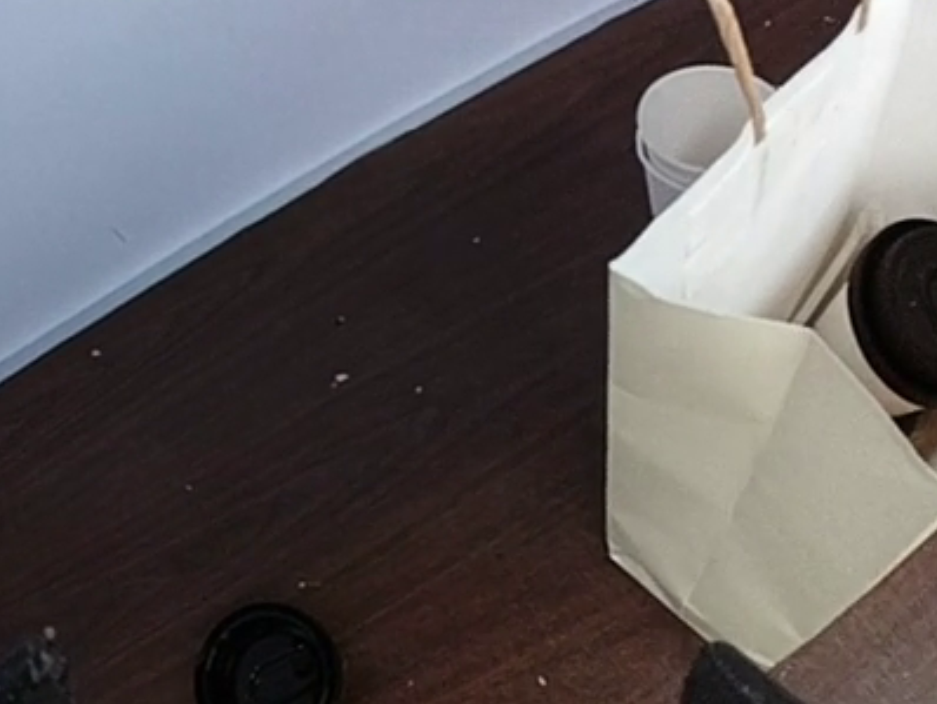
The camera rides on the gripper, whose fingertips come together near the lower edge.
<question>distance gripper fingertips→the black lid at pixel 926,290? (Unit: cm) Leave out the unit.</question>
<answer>31.9</answer>
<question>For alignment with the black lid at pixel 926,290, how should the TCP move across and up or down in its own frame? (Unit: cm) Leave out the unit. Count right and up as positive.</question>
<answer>[24.3, -3.5]</answer>
